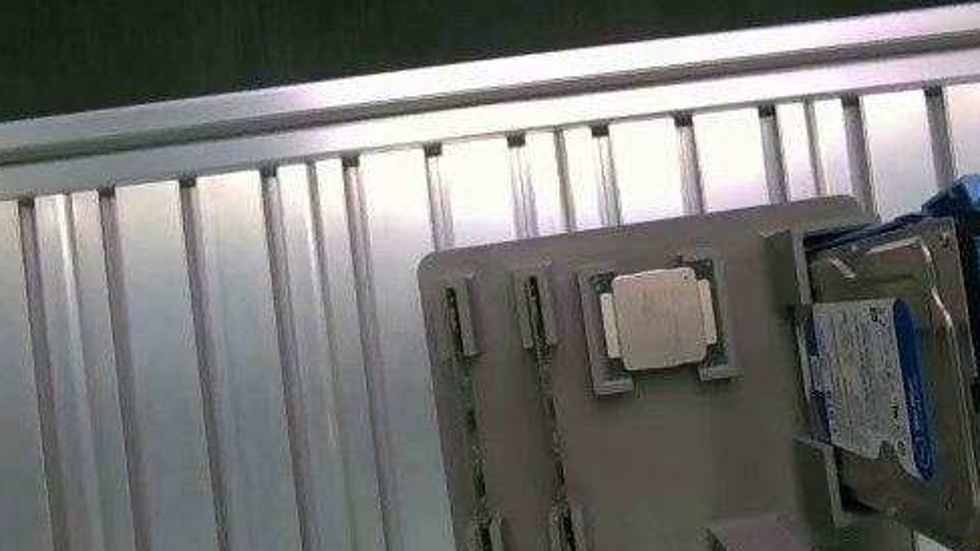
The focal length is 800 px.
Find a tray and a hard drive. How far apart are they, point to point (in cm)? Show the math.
Tray: at (697, 481), depth ≈ 36.4 cm
Hard drive: at (888, 405), depth ≈ 27.3 cm
Difference in the image plane ≈ 6.6 cm
Depth difference = 36.4 − 27.3 = 9.1 cm
Distance = √(difference in the image plane² + depth difference²) = √(6.6² + 9.1²) = 11.2 cm
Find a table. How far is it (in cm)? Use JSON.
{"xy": [133, 481], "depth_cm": 37.6}
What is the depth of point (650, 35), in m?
1.237
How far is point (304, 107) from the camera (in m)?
0.378
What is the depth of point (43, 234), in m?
0.379
